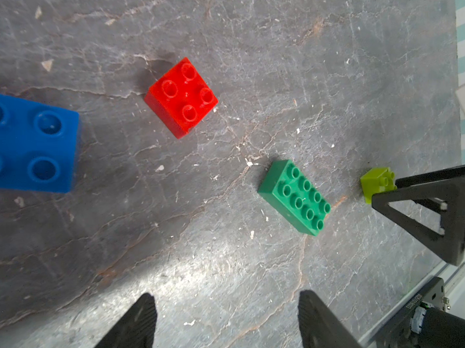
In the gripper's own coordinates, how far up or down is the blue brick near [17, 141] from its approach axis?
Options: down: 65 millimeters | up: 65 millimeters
up: 65 millimeters

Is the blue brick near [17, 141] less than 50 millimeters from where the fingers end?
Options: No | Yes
No

